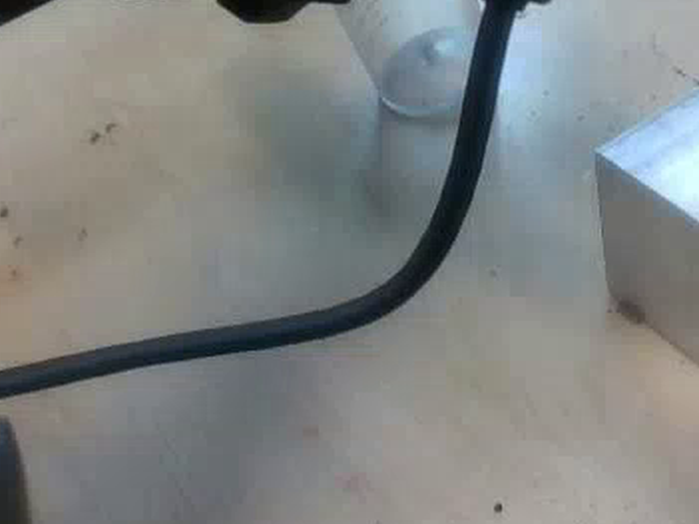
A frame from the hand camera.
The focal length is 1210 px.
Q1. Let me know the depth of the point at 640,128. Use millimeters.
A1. 298 millimeters

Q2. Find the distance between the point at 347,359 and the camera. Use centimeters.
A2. 33.4 centimeters

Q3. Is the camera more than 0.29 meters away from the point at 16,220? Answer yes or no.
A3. yes

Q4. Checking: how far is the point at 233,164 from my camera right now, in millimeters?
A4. 407 millimeters

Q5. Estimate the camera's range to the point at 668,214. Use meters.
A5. 0.280 meters

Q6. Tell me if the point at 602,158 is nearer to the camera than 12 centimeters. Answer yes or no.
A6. no

